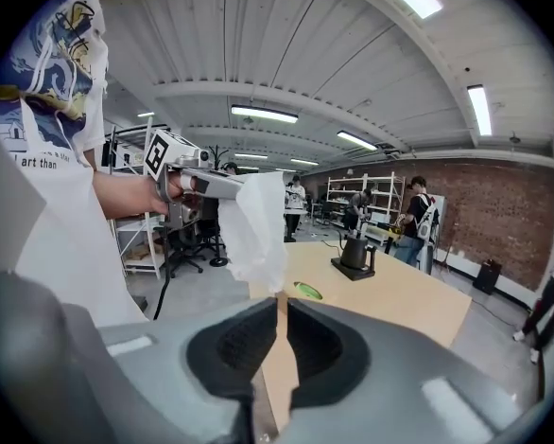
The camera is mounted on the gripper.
<question>what is distance of point (197,114) to the camera
[m] No need to be exact. Reply in plain English.</question>
<answer>The depth is 2.6 meters.</answer>
<question>Let me know the depth of point (389,164). [m] No need to be exact. Reply in plain English.</question>
<answer>Its depth is about 3.5 meters.</answer>
<question>Give me the depth of point (355,106). [m] No need to be exact. Reply in plain English.</question>
<answer>2.0 meters, roughly.</answer>
<question>Quick one: depth of point (406,176)? [m] No need to be exact. Reply in plain English.</question>
<answer>I'd say 3.0 meters.</answer>
